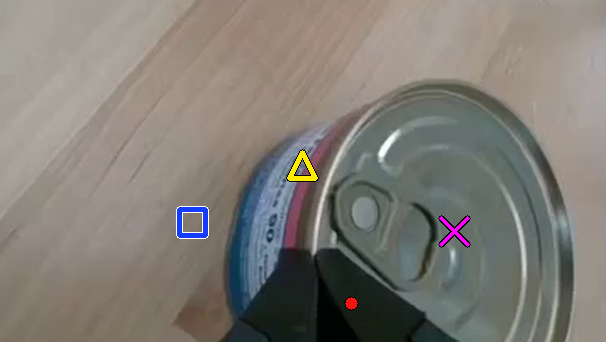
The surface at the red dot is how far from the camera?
Roughly 8.0 cm
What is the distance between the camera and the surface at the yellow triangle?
Roughly 13.1 cm
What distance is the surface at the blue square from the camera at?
Roughly 13.7 cm
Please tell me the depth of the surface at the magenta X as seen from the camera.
Roughly 13.9 cm
